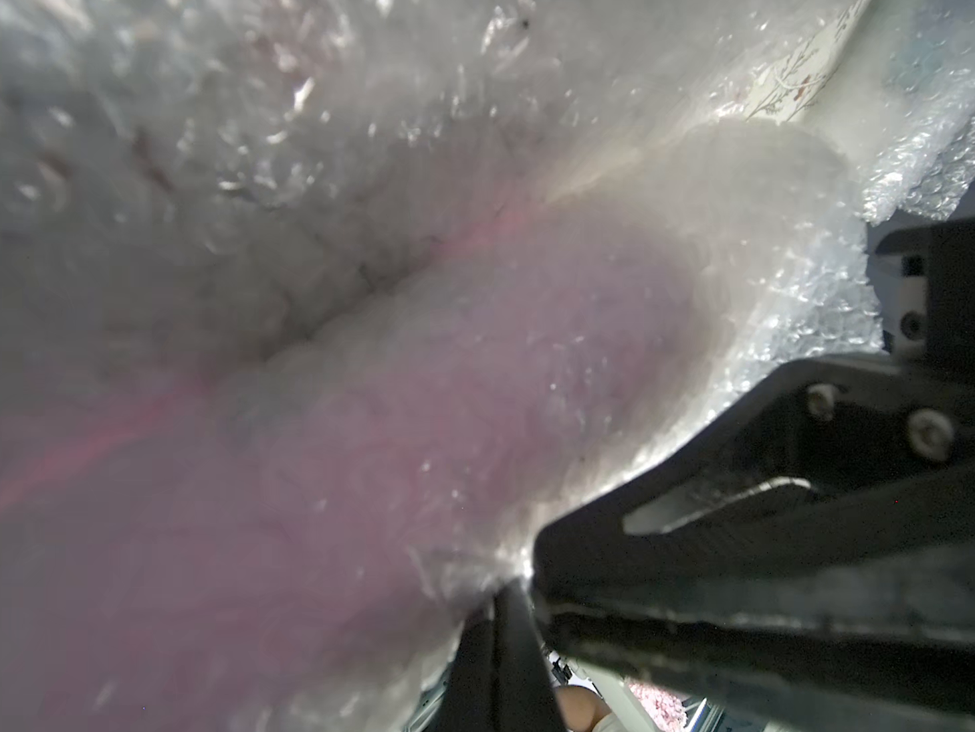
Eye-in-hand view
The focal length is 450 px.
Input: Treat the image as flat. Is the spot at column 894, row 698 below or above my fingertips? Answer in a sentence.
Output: The spot at column 894, row 698 appears below the fingertips in the image.
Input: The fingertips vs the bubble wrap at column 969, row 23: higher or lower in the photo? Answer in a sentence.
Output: The fingertips are lower in the photo.
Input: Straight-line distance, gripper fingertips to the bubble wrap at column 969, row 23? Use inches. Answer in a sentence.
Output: The straight-line distance between the gripper tips and the bubble wrap at column 969, row 23 is 12.5 inches.
